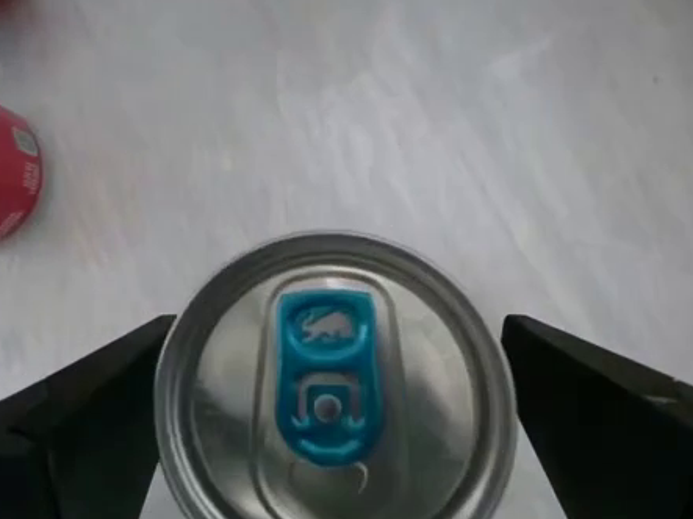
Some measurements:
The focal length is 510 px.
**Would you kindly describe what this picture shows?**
A silver-topped drink can with a blue pull tab sits between two dark gripper fingers over a pale surface, with part of a red object at the left edge.

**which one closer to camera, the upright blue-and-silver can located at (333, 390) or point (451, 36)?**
upright blue-and-silver can located at (333, 390)

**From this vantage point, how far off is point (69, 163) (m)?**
0.221

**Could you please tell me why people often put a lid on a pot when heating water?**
A lid keeps heat and steam in, so the water boils sooner.

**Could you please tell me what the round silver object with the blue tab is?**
A drink can

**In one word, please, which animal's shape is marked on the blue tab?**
Bull

